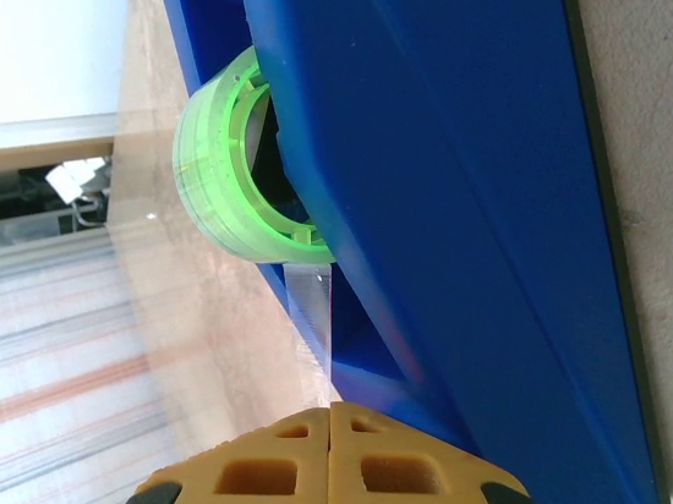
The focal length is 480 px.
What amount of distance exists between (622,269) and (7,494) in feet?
3.139

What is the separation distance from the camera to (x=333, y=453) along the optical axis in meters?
0.072

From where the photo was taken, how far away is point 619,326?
0.098 metres

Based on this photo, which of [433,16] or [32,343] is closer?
[433,16]

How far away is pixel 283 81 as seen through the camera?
0.235 feet

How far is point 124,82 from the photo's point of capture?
0.478m

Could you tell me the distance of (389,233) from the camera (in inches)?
2.96

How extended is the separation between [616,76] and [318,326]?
78 mm

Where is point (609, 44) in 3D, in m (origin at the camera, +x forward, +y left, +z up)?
(0.096, -0.054, 0.041)

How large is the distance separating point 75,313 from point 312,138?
93.2 centimetres

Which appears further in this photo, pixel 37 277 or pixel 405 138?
pixel 37 277

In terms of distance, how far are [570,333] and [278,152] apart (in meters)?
0.064

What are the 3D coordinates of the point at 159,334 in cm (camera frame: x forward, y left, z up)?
(67.1, 24.8, -11.6)

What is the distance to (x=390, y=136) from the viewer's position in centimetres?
7.5

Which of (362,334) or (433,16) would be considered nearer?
(433,16)

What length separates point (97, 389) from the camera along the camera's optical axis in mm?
849

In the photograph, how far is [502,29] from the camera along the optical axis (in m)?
0.085

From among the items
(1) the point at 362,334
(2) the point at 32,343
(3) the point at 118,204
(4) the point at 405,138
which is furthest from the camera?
(2) the point at 32,343

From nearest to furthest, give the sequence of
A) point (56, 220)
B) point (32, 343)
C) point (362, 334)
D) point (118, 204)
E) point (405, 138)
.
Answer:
point (405, 138)
point (362, 334)
point (118, 204)
point (32, 343)
point (56, 220)

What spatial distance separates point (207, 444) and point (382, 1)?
58.1cm

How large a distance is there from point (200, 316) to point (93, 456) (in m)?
0.563

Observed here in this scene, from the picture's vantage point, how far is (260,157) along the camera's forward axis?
7.9 cm

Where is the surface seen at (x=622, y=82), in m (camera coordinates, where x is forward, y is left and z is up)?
(0.096, -0.057, 0.034)
